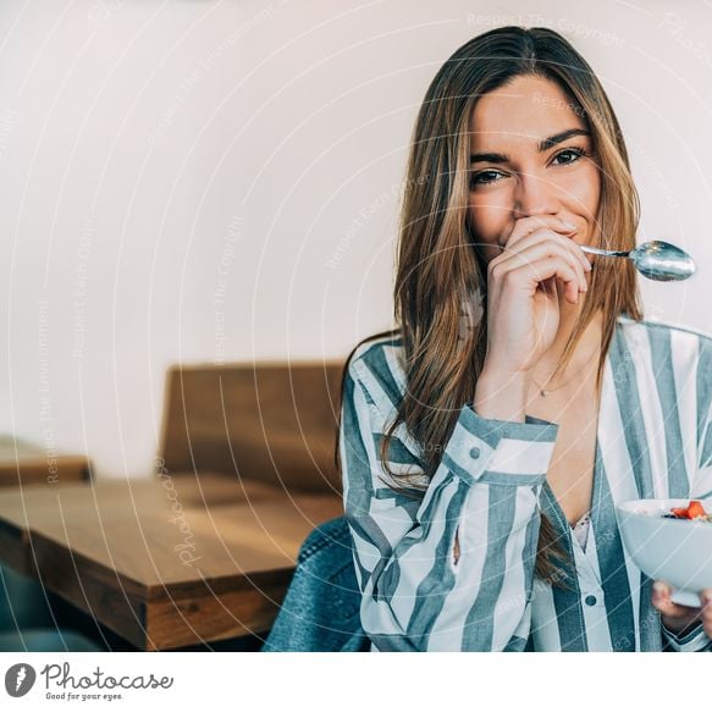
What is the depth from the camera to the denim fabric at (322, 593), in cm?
76.2
